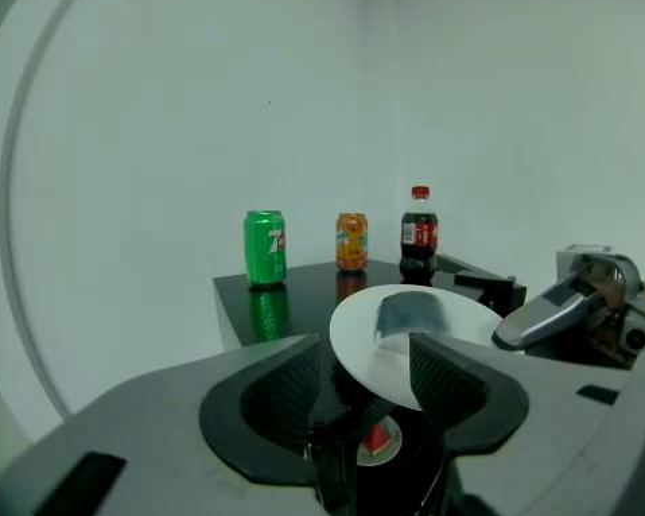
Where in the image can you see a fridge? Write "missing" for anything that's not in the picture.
missing
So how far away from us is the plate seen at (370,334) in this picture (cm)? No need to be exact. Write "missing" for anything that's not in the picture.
15cm.
